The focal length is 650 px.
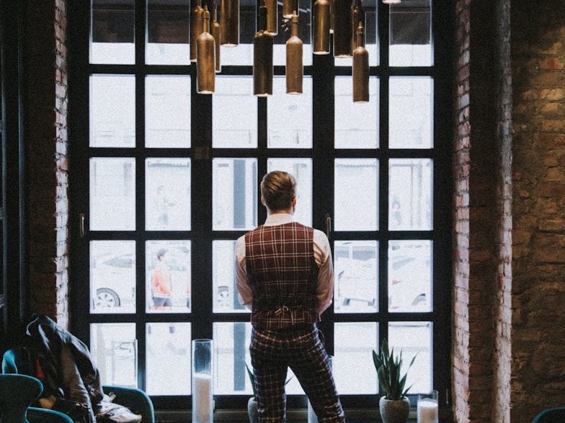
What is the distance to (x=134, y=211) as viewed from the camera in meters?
4.26

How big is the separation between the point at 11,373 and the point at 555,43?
11.3 ft

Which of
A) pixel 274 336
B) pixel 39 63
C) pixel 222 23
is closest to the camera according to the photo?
pixel 222 23

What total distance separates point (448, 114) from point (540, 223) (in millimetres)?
1037

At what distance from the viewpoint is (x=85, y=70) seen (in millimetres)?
4209

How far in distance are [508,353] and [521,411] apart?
0.33 meters

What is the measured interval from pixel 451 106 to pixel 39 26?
265 cm

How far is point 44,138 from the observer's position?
387cm

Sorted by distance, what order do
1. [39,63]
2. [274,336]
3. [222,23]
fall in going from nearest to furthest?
[222,23] < [274,336] < [39,63]

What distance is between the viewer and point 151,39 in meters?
4.26

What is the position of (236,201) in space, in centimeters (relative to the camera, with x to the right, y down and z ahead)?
(-31, -6, 429)

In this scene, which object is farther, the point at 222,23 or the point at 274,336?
the point at 274,336

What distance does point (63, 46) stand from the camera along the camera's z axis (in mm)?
4067

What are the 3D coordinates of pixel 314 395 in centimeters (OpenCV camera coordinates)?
(16, 92, 325)

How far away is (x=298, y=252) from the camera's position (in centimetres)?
305

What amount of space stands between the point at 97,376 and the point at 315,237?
1513 millimetres

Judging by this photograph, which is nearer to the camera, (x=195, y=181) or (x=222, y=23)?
(x=222, y=23)

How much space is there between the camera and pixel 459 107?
417 cm

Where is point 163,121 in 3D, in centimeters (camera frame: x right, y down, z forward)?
(-78, -59, 427)

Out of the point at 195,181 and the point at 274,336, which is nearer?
the point at 274,336

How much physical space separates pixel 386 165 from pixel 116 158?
1785 mm

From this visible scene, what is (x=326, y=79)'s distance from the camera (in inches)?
170

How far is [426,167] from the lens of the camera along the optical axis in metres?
4.38
